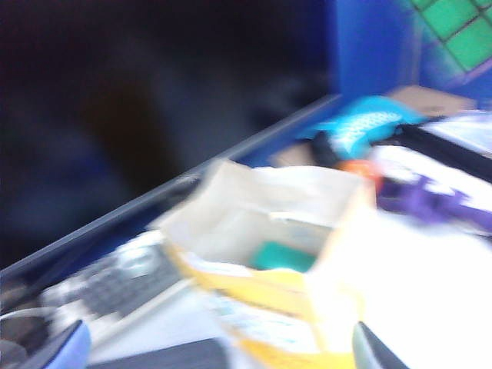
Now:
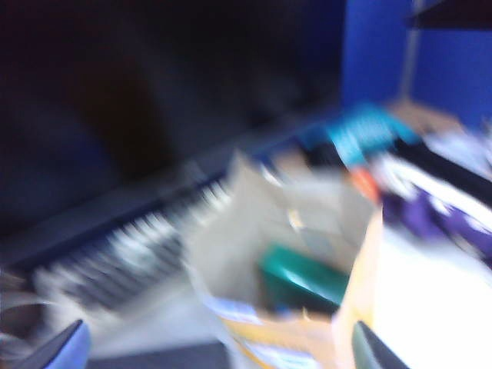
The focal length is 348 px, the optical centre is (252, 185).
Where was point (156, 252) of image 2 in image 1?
[156, 259]
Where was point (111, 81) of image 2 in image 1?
[87, 99]
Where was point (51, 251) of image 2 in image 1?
[56, 266]
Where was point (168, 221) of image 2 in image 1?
hidden
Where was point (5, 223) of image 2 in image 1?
[2, 244]
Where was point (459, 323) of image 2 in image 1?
[459, 307]
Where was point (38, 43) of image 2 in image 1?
[9, 71]
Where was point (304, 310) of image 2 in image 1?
hidden
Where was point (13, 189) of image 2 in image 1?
[5, 212]
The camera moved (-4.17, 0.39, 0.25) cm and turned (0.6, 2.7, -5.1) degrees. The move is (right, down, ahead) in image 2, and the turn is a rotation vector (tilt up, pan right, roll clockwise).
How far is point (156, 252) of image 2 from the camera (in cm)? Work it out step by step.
In image 1: (156, 259)
Lens distortion: small
Corrected for the turn = (156, 259) rotated by (-0.6, -2.7, 5.1) degrees = (131, 254)
Shift in x = 131 − 156 = -25 px
Pixels from centre = 131 − 252 = -121 px
Depth = (focal length × move right − pixels from centre × move ahead) ÷ shift = (348 × (-4.17) − (-121) × 0.25) ÷ (-25) = (-1451.16 − (-30.25)) ÷ (-25) = -1420.91 ÷ (-25) = 56.8 cm
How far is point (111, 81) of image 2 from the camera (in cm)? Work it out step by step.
In image 1: (87, 99)
Lens distortion: small
Corrected for the turn = (87, 99) rotated by (-0.6, -2.7, 5.1) degrees = (75, 86)
Shift in x = 75 − 111 = -36 px
Pixels from centre = 75 − 252 = -177 px
Depth = (focal length × move right − pixels from centre × move ahead) ÷ shift = (348 × (-4.17) − (-177) × 0.25) ÷ (-36) = (-1451.16 − (-44.25)) ÷ (-36) = -1406.91 ÷ (-36) = 39.1 cm
